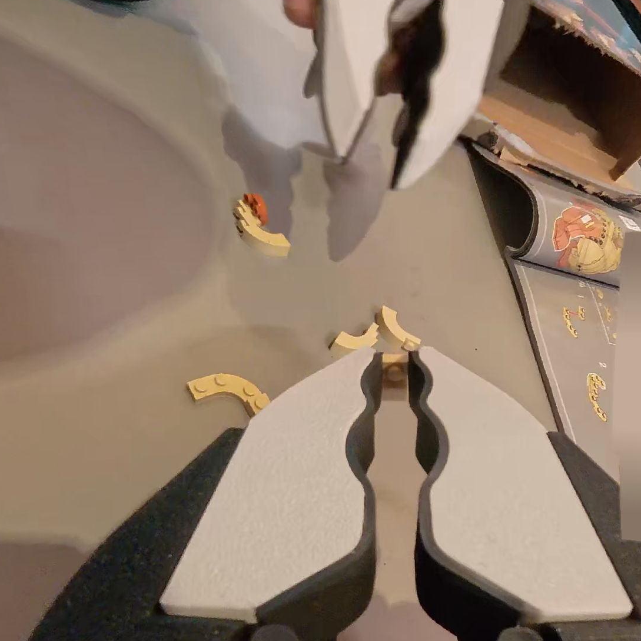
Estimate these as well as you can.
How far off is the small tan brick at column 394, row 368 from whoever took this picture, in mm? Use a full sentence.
The distance between the lens and the small tan brick at column 394, row 368 is 135 mm.
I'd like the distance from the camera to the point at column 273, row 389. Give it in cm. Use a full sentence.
In camera coordinates, the point at column 273, row 389 has a depth of 20.1 cm.
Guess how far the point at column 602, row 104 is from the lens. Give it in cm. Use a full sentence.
The range from the camera to the point at column 602, row 104 is 52.4 cm.
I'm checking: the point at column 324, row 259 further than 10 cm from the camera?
yes
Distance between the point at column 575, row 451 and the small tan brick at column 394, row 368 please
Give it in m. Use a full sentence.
Taking depth into account, the point at column 575, row 451 and the small tan brick at column 394, row 368 are 0.061 m apart.
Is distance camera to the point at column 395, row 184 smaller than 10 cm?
no
